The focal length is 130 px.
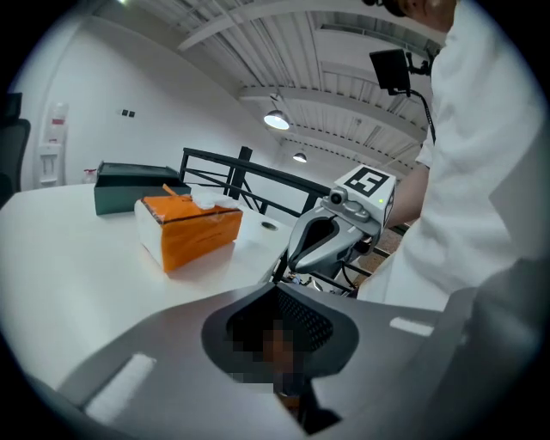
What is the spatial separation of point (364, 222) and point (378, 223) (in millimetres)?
23

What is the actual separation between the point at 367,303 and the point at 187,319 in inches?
3.95

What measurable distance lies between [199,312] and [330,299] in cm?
7.9

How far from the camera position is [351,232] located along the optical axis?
0.148 m

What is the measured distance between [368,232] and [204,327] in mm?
184

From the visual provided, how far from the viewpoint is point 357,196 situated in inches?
6.34

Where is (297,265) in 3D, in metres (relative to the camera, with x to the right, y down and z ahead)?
(0.025, 0.048, 0.133)

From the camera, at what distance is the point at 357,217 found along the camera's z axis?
155mm

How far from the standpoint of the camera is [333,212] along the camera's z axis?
17.8 centimetres

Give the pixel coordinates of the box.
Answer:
(193, 231)

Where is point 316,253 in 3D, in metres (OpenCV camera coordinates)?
(0.047, 0.038, 0.137)

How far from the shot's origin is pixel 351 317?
5.1 cm

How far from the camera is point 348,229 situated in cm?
15.2

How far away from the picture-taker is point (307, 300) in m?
0.074

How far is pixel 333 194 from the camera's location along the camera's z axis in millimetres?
181
